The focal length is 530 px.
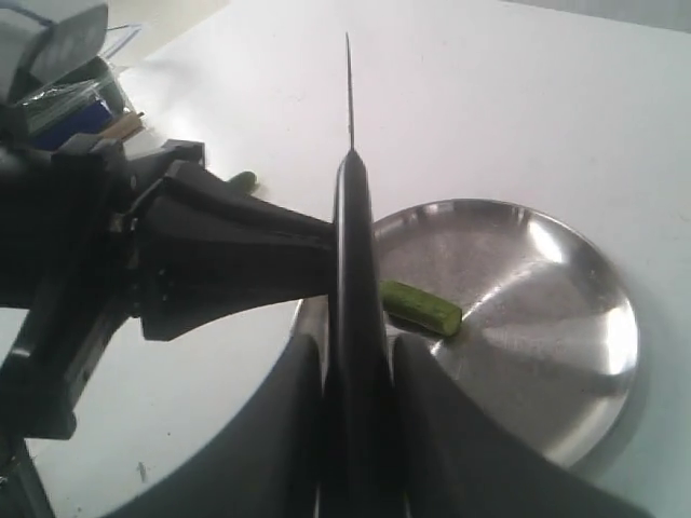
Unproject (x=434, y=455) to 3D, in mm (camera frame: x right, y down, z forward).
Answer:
(12, 29, 70)

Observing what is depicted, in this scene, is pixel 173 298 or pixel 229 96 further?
pixel 229 96

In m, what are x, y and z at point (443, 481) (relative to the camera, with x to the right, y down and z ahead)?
(0.012, 0.029, 0.064)

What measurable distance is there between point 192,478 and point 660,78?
0.633m

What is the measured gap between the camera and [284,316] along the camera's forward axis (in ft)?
1.595

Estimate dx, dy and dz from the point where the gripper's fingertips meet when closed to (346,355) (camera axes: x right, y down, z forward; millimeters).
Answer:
(1, -10, -20)

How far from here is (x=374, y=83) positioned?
71.4 centimetres

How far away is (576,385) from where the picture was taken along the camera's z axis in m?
0.372

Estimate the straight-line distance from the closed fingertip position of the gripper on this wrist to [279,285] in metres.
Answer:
0.101

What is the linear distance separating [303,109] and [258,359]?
383mm

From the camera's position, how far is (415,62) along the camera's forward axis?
720 mm

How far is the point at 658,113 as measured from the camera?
0.524 metres

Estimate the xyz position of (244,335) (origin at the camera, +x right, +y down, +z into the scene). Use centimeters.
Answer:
(-9.1, 8.9, 48.5)

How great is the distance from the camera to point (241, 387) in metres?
0.448

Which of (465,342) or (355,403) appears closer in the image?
(355,403)

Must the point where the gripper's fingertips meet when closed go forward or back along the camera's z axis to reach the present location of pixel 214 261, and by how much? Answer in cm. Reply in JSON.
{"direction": "forward", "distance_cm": 8.8}

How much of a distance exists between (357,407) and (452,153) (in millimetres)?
510

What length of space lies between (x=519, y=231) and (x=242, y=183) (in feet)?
1.056

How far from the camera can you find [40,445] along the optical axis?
1.535 feet

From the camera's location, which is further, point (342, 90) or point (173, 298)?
point (342, 90)

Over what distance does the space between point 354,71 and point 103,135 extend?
0.379 metres

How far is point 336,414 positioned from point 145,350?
0.466 metres

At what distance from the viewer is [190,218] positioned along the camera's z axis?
21.0 centimetres

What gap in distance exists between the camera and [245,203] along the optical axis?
0.218 m

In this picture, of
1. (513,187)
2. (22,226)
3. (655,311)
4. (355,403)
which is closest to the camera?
(355,403)

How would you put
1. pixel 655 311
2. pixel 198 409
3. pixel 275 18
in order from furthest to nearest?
1. pixel 275 18
2. pixel 198 409
3. pixel 655 311

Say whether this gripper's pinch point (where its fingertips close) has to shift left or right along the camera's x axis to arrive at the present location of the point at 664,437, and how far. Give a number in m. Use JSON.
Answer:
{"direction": "right", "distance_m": 0.201}
